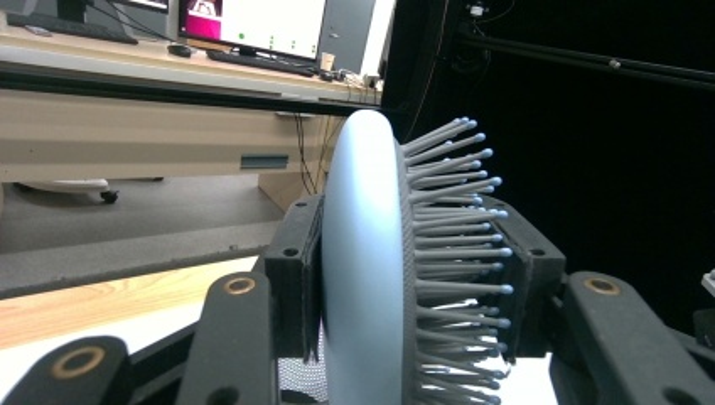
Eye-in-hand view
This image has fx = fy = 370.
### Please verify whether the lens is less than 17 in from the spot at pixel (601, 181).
No.

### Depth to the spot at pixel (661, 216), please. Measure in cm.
Approximately 97.4 cm.

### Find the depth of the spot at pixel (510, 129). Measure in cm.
Approximately 132.9 cm.

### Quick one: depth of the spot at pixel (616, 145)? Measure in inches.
Approximately 41.1 in.

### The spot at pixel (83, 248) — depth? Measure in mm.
Approximately 1370 mm.

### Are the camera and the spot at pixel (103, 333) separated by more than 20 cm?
Yes.

